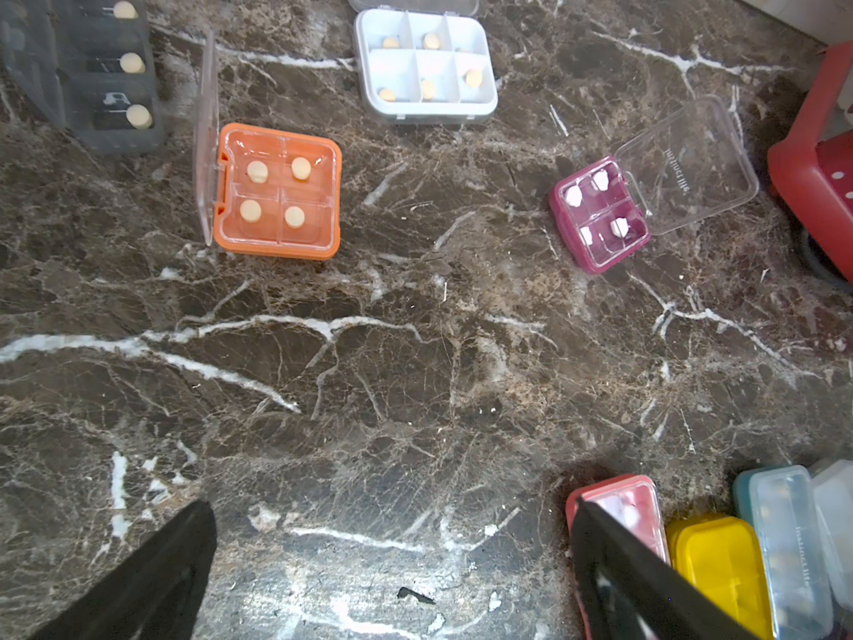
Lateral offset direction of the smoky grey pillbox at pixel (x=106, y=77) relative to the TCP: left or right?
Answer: left
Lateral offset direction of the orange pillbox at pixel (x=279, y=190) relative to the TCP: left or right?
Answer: left
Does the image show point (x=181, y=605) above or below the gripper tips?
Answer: below
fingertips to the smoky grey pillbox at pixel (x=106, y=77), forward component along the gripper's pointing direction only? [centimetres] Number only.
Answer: 15.3
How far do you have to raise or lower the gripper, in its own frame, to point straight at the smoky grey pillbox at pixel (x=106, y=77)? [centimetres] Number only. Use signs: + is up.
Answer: 10.9
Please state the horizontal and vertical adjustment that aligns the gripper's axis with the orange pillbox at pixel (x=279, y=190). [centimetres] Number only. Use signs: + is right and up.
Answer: (-6.5, 5.7)
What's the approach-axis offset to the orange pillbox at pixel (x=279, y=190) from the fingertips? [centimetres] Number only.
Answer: 15.6
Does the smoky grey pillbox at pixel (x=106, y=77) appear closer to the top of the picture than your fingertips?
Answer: yes
